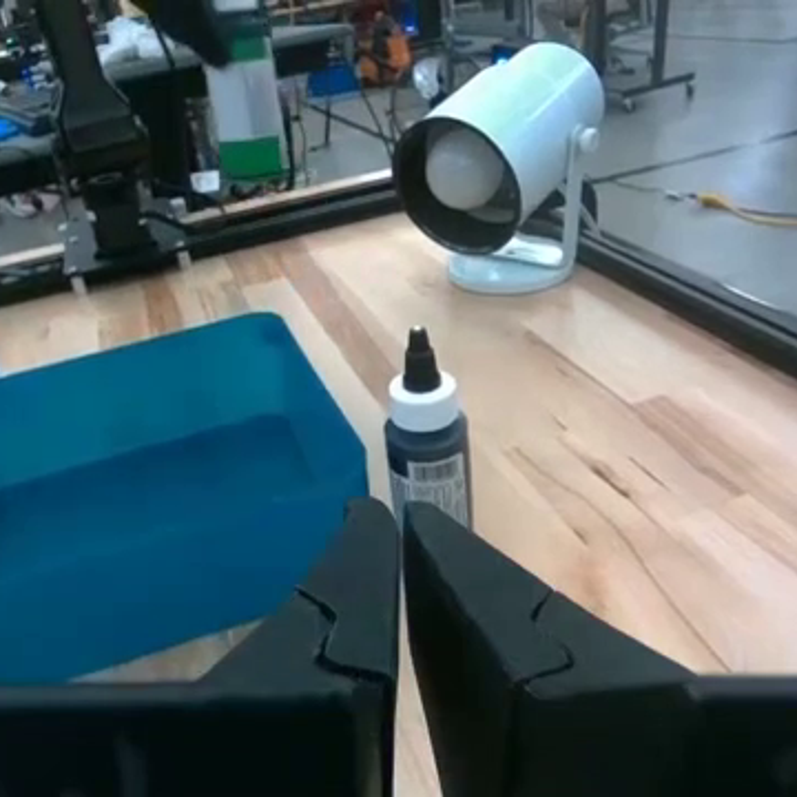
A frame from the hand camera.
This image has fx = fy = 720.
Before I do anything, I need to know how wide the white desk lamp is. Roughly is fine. 6 in
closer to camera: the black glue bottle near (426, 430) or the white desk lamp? The black glue bottle
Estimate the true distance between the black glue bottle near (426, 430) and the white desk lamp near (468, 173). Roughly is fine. 12 in
